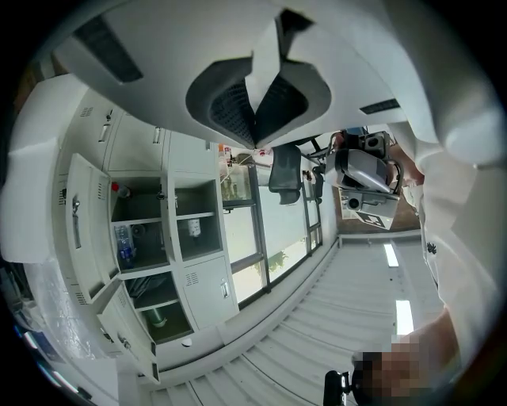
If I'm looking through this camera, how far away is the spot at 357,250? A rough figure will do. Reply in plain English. In camera coordinates, the spot at 357,250 has a depth of 2.9 meters.
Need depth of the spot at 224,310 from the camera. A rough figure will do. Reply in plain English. The z-distance from the camera to the spot at 224,310 is 0.6 meters.
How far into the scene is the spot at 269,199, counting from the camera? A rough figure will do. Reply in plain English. In this image, the depth of the spot at 269,199 is roughly 2.1 meters.
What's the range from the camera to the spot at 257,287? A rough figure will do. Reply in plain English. From the lens, the spot at 257,287 is about 1.7 meters away.
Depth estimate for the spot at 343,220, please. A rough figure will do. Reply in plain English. The spot at 343,220 sits 3.6 meters from the camera.
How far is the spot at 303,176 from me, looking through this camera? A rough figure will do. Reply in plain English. Along the camera's viewing axis, the spot at 303,176 is 2.9 meters out.
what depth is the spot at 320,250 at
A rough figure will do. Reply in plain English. From the look of it, the spot at 320,250 is 3.1 meters from the camera.
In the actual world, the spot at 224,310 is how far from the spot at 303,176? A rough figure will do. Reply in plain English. As the crow flies, the spot at 224,310 to the spot at 303,176 is 3.1 meters.
